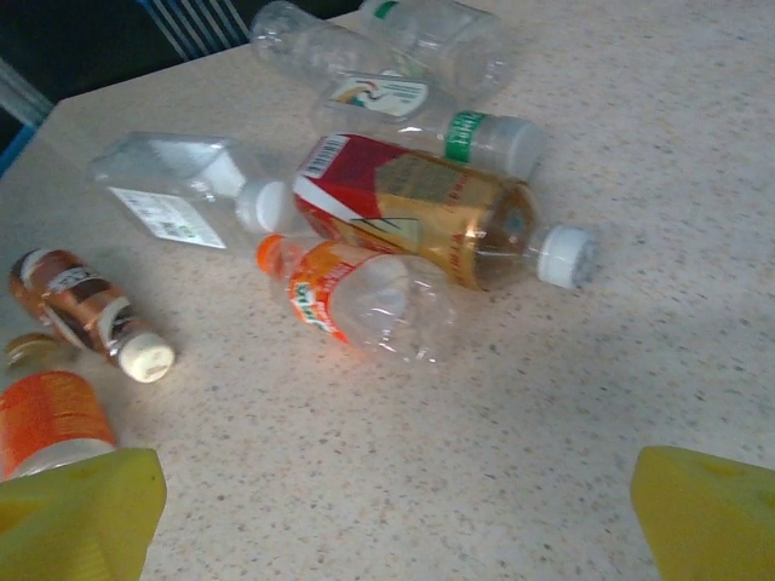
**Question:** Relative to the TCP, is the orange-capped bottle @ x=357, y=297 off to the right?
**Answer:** No

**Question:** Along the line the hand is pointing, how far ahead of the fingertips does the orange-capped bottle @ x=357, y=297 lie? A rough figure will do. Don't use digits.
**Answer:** Fourteen centimetres

